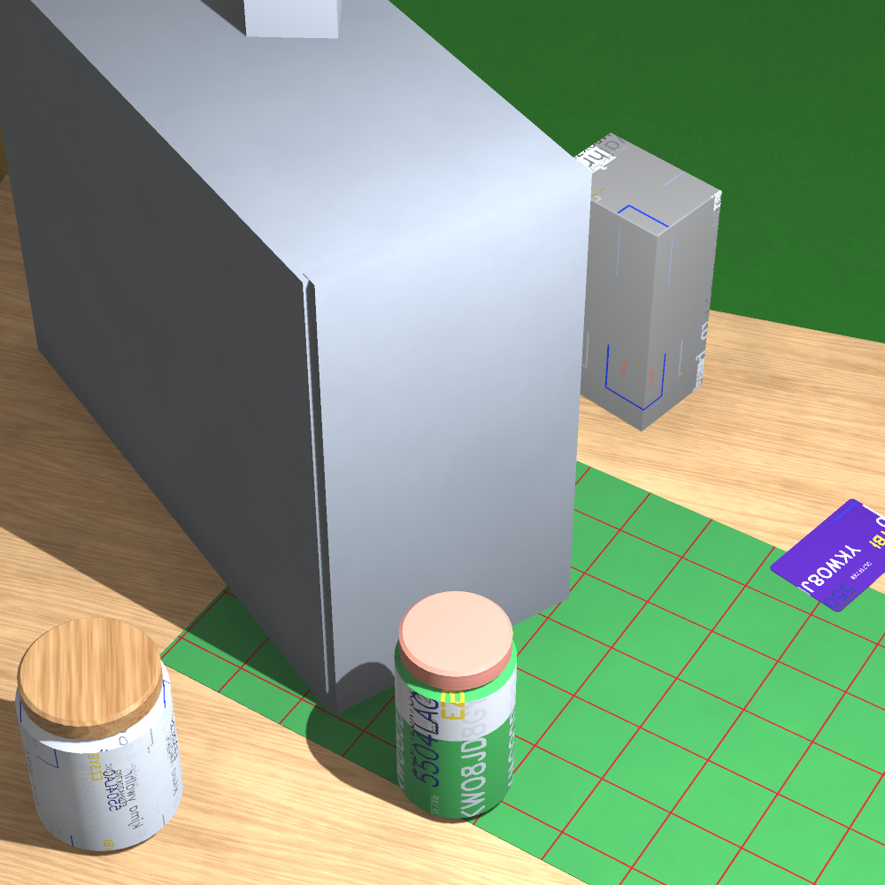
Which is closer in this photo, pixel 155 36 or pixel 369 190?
pixel 369 190

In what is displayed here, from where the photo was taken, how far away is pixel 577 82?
2.903 metres

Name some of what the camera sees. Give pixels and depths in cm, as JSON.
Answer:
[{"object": "box", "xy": [645, 280], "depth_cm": 140.0}, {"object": "card", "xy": [837, 556], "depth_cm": 139.9}]

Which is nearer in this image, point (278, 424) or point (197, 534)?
point (278, 424)

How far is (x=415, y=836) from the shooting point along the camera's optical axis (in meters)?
1.246

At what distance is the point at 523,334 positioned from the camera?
1199mm

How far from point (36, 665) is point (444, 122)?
1.179ft

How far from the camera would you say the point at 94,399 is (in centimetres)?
147.4

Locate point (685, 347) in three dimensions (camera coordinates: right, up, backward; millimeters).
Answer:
(159, 62, -1471)

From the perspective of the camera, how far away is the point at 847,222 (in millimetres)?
2689

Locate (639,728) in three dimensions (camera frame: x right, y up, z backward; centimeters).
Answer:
(11.4, -16.6, -130.0)

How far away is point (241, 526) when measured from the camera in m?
1.315

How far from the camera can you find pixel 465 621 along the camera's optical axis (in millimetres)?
1193

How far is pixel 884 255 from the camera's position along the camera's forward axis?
2.644m

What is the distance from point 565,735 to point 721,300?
1.353 m

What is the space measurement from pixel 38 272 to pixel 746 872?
1.978 ft

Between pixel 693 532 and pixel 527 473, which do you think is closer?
pixel 527 473

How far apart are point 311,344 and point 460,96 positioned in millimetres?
177
